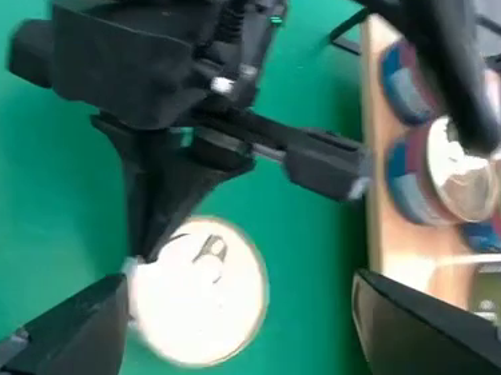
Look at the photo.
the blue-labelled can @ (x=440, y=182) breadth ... 7.9 cm
